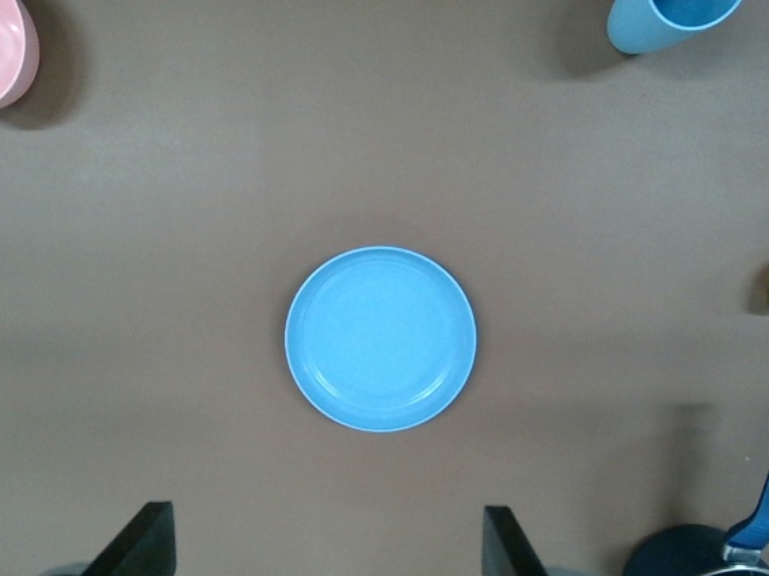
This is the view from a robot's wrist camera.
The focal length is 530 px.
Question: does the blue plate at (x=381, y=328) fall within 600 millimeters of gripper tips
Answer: Yep.

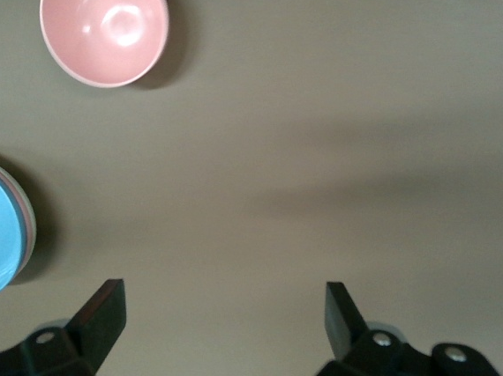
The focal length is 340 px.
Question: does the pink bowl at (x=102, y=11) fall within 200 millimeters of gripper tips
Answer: Nope.

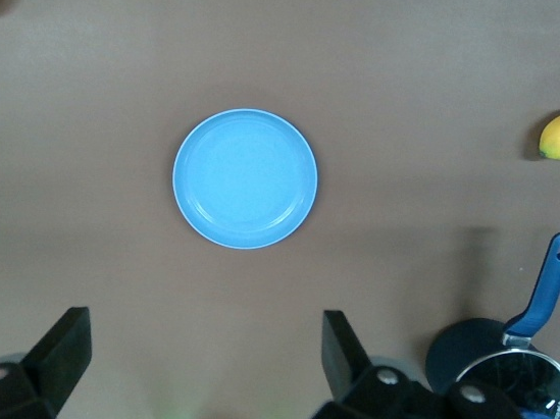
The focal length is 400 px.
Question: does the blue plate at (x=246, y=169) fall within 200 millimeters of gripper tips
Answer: Nope.

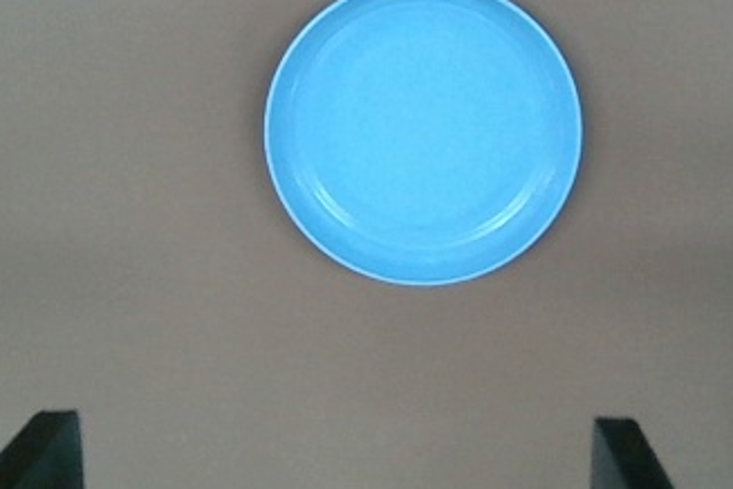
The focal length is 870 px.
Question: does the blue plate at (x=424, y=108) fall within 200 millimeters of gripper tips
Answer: Nope.

